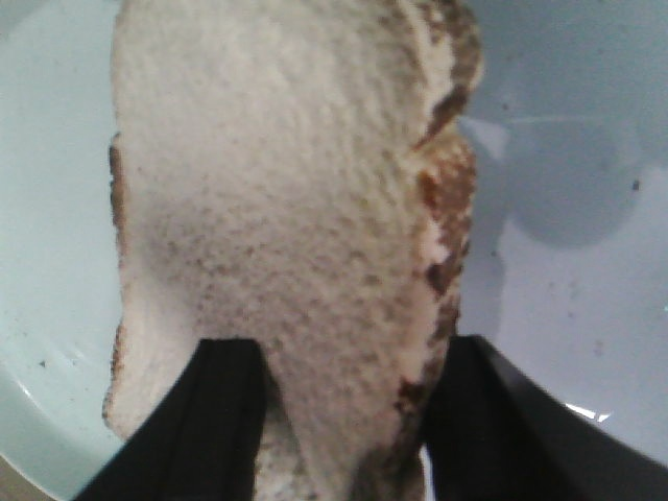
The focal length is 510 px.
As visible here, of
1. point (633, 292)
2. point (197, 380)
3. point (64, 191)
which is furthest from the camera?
point (64, 191)

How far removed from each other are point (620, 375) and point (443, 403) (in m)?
0.055

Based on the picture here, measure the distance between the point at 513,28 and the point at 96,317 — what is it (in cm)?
15.9

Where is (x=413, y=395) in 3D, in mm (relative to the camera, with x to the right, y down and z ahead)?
(15, 29, 95)

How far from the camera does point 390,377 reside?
9.5 cm

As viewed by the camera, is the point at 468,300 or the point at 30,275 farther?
the point at 30,275

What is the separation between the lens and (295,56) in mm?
97

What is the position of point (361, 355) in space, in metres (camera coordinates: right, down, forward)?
(0.006, 0.022, 0.099)

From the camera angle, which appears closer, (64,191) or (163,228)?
(163,228)

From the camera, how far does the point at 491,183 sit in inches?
5.10

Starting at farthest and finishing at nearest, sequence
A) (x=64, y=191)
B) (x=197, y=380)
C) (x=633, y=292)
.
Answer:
(x=64, y=191), (x=633, y=292), (x=197, y=380)

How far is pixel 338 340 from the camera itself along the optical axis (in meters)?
0.101

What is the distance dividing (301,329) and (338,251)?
0.063ft

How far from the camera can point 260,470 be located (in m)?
0.114

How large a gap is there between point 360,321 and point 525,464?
0.036m

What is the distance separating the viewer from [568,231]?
0.124m

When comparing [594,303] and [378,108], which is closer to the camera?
[378,108]

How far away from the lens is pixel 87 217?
177mm

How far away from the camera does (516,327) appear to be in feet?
0.434

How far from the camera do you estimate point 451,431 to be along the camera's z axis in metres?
0.095

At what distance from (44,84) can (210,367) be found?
129mm

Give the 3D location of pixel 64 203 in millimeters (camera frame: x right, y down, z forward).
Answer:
(-93, -12, 181)

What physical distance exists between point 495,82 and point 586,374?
0.245ft
